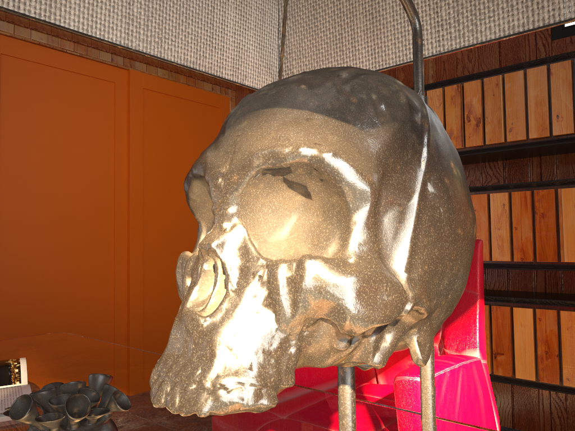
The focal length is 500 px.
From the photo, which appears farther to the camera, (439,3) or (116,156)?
(116,156)

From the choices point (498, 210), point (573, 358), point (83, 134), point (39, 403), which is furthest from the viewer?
point (83, 134)

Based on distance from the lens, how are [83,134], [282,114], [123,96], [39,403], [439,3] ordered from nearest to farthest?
[282,114], [439,3], [39,403], [83,134], [123,96]

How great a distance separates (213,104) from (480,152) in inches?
81.3

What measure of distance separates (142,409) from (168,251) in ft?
8.05

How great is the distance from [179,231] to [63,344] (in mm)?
1863

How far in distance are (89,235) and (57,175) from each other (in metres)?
0.39

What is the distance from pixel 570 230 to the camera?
2.08 m

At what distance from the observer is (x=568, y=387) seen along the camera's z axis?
2.09 m

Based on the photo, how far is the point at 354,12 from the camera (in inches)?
16.0

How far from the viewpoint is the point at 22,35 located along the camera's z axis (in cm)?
268

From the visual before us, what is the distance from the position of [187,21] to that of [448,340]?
1.35 metres

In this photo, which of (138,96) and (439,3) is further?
(138,96)

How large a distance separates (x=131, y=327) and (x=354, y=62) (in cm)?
300

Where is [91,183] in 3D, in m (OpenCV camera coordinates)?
(-1.18, -0.19, 2.99)

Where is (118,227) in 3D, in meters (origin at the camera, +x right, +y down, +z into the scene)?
(-1.05, 0.07, 3.10)

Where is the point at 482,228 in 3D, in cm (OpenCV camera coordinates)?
(90, 6, 231)

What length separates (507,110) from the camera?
7.41ft

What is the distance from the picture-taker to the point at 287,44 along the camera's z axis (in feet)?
1.48

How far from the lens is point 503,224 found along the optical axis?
2.25m

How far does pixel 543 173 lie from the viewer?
2.44 metres

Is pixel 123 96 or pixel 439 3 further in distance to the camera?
pixel 123 96

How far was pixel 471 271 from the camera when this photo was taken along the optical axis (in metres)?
1.47
